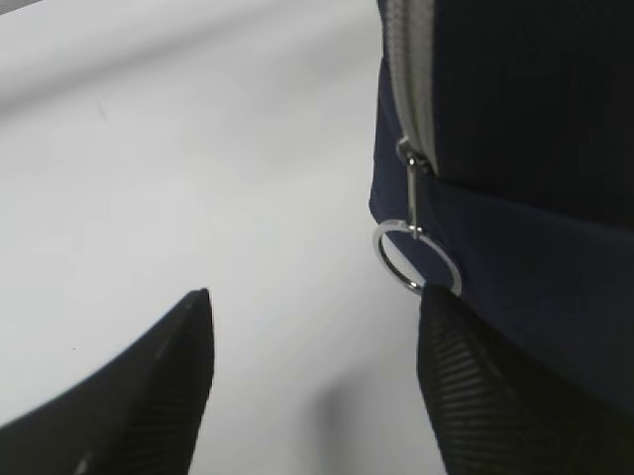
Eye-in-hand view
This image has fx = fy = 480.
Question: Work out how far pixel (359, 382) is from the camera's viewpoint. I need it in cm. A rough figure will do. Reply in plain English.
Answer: Relative to the camera, pixel (359, 382) sits at a depth of 18 centimetres.

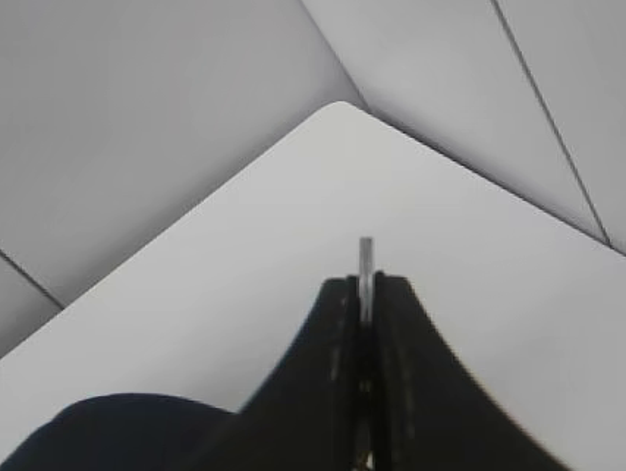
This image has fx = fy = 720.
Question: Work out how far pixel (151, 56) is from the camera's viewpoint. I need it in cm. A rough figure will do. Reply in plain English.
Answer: Relative to the camera, pixel (151, 56) sits at a depth of 69 centimetres.

